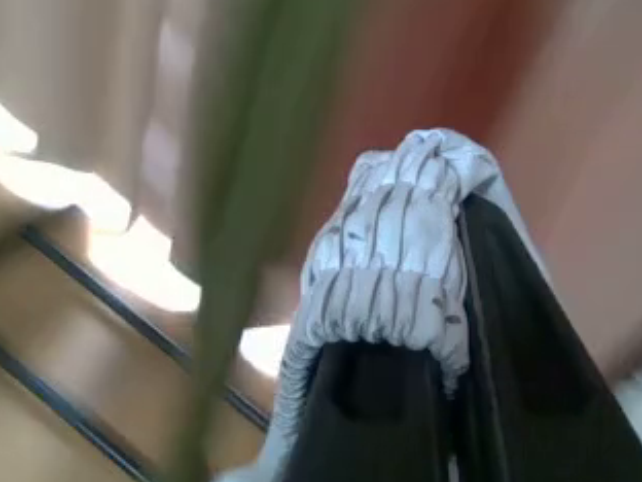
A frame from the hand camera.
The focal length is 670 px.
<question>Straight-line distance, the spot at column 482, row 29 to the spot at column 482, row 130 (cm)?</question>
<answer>Roughly 10.1 centimetres in a straight line.</answer>
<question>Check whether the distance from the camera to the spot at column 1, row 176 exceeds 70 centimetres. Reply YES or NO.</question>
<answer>YES</answer>
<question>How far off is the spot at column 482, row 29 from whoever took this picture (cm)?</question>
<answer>Roughly 57.5 centimetres.</answer>
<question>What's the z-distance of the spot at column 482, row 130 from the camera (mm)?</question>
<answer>637 millimetres, roughly.</answer>
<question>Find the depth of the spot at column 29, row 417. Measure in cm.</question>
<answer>Somewhere near 87.2 centimetres.</answer>
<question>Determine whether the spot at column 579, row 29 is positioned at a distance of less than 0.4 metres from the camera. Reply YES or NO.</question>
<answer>NO</answer>
